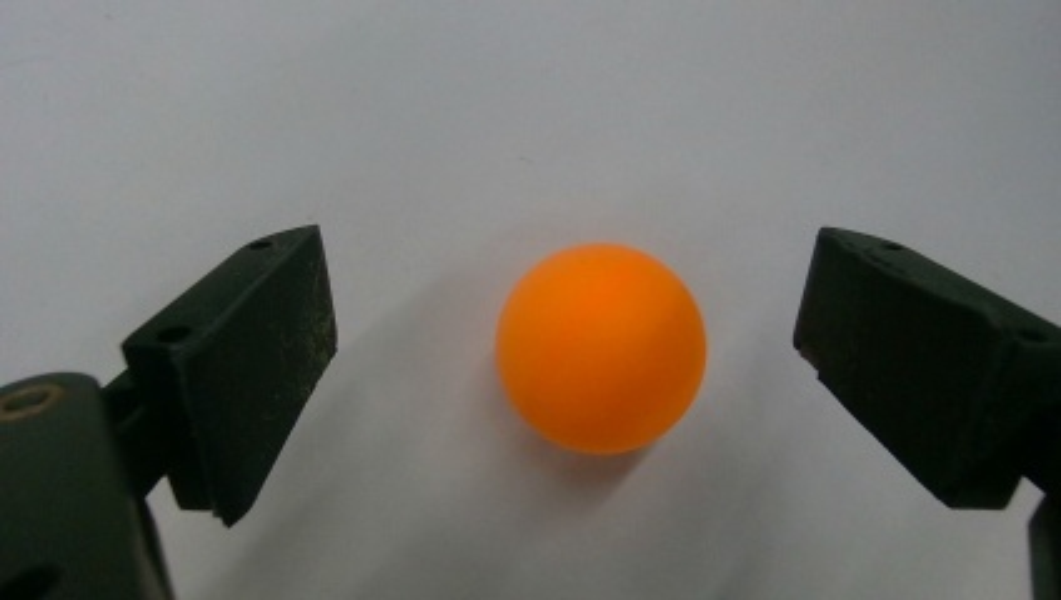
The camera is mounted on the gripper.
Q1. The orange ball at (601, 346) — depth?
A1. 8.8 centimeters

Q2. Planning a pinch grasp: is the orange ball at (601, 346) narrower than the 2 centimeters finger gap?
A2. no

